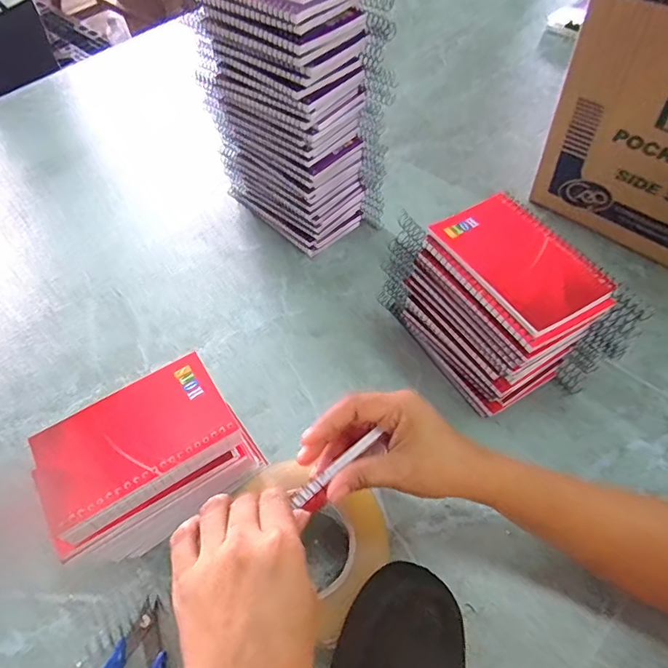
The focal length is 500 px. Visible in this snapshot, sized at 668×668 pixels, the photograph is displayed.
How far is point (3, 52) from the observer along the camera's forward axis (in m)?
1.367

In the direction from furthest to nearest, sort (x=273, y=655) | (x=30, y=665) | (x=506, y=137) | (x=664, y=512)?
(x=506, y=137) → (x=30, y=665) → (x=664, y=512) → (x=273, y=655)

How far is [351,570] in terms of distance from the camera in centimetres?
37.0

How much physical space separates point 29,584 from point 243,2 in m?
0.517

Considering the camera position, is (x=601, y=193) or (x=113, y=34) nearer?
(x=601, y=193)

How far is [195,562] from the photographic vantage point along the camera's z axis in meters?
0.267

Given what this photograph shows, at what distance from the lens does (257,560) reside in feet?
0.821

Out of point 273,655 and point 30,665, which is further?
point 30,665

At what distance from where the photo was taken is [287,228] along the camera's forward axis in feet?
2.068

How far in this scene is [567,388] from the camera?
487 mm

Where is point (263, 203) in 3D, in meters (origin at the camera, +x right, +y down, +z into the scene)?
(-0.089, -0.166, 0.639)

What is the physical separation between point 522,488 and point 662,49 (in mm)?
400

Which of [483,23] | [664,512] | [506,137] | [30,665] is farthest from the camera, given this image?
[483,23]

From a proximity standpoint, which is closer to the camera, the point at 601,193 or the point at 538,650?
the point at 538,650

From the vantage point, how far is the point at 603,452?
1.494ft

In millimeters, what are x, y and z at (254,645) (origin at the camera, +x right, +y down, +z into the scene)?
(-36, 142, 230)

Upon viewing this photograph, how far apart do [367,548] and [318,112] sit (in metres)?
0.391

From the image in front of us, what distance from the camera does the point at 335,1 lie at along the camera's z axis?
16.45 inches

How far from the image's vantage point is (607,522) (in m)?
0.345

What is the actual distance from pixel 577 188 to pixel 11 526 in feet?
2.230

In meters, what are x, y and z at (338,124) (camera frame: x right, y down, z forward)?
(0.005, -0.220, 0.528)

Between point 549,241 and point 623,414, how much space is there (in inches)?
7.65

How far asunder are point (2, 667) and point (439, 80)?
3.038 feet
